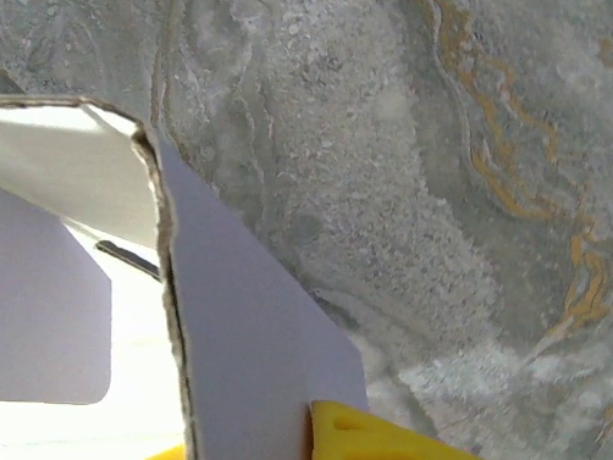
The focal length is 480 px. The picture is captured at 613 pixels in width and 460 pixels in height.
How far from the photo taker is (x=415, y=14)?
173 millimetres

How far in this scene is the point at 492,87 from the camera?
16.7cm

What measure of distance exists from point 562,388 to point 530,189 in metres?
0.069

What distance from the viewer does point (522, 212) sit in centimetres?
16.5

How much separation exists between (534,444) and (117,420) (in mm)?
166

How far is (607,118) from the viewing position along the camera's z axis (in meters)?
0.159

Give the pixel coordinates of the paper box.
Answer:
[248,367]

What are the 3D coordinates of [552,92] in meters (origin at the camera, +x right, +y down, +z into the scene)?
(0.083, -0.047, 0.163)

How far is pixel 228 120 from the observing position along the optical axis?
190mm

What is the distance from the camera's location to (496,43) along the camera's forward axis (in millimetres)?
167

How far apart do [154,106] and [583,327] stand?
0.181 metres

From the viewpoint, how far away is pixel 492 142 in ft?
0.549

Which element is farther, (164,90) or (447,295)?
(164,90)

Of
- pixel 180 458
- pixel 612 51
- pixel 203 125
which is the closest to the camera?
pixel 180 458

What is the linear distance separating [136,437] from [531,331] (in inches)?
6.48

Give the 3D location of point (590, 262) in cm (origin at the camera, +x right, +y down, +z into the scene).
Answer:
(9.5, 1.1, 16.0)

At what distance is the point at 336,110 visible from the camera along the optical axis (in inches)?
7.08

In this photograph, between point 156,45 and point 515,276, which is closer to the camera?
point 515,276
